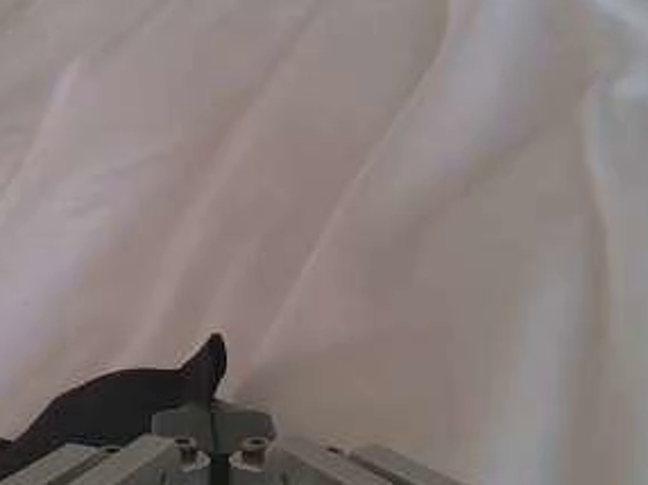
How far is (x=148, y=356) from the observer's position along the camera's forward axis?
0.29 metres

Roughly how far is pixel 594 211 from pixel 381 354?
0.239 feet

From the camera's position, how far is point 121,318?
0.31m

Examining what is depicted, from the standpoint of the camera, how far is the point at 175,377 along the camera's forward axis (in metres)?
0.26

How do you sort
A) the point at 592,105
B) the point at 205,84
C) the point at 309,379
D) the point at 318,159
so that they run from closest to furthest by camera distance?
the point at 309,379
the point at 592,105
the point at 318,159
the point at 205,84

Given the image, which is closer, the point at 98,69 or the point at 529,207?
the point at 529,207

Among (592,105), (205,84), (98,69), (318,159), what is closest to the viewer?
(592,105)

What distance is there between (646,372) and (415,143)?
0.14 meters

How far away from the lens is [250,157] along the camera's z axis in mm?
372

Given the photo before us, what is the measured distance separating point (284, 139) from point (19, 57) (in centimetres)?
28.4

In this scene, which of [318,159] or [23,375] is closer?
[23,375]

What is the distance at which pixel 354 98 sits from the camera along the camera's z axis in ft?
1.26

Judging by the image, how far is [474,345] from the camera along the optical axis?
0.760ft

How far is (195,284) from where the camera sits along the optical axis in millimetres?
311

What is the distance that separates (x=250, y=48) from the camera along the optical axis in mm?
463

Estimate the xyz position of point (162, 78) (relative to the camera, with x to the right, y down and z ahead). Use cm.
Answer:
(-8.6, -8.8, 46.5)

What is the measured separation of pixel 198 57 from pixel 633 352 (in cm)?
31.4

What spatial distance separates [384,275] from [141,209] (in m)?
0.14

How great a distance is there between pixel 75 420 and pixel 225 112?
196 mm

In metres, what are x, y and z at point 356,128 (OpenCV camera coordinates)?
(0.012, -0.046, 0.363)

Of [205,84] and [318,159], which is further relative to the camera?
[205,84]

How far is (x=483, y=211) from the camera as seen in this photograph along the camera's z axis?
0.28 m

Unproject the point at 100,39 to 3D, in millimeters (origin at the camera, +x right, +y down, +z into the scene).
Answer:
(-139, -127, 539)
